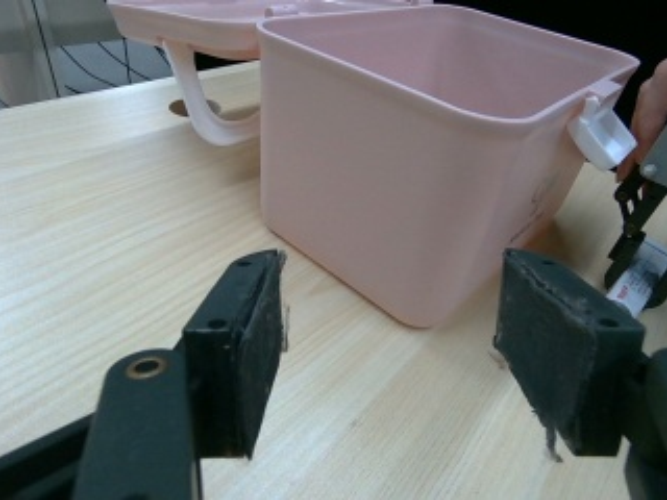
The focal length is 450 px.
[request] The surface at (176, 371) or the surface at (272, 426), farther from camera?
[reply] The surface at (272, 426).
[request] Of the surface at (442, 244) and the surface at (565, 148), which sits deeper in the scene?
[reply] The surface at (565, 148).
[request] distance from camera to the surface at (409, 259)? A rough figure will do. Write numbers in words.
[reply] Twenty-two centimetres.
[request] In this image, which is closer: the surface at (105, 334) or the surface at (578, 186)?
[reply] The surface at (105, 334).
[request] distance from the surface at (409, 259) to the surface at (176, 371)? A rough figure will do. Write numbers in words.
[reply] Seventeen centimetres.
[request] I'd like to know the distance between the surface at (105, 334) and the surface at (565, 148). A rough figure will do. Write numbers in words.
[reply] Twenty-six centimetres.
